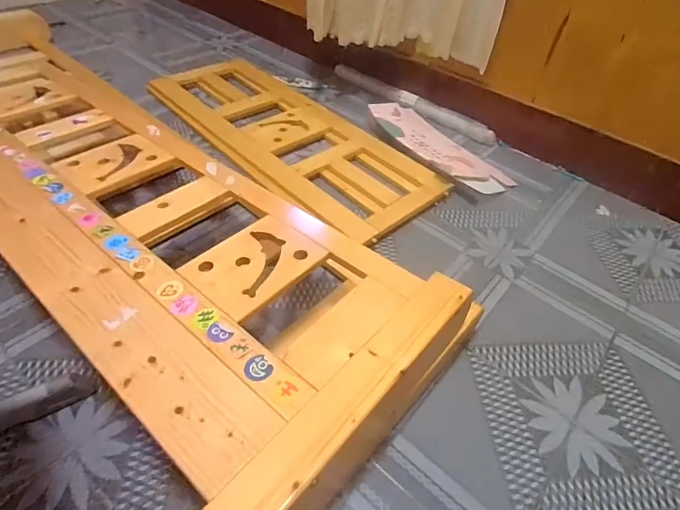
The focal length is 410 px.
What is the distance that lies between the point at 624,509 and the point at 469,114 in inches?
44.39

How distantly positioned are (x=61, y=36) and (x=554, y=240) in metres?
1.933

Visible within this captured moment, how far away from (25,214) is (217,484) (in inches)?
25.34

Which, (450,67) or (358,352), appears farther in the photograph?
(450,67)

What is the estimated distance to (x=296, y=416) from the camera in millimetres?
517

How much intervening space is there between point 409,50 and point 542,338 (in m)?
1.021

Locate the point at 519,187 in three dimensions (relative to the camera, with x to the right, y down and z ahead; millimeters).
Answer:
(537, -202, 1213)

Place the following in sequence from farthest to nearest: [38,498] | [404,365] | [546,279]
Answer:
[546,279] > [38,498] > [404,365]

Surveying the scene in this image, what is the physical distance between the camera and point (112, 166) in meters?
0.925

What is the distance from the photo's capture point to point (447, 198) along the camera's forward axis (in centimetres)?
115.0

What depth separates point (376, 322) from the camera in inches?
24.51

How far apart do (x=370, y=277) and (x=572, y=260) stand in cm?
61.5

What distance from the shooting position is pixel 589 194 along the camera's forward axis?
118.9cm

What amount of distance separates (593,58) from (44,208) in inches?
52.70

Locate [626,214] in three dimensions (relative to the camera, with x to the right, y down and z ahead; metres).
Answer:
(0.814, -0.114, 1.145)

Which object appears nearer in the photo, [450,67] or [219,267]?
[219,267]

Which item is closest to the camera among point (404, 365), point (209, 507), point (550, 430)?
point (209, 507)

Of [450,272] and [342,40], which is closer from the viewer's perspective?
[450,272]

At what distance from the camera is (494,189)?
1.148 meters

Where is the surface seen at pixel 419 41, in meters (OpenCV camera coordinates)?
(0.263, -0.698, 1.336)

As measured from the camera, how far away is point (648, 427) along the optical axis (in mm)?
741

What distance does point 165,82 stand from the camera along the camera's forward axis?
4.576 ft

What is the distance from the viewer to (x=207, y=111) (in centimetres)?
130.0
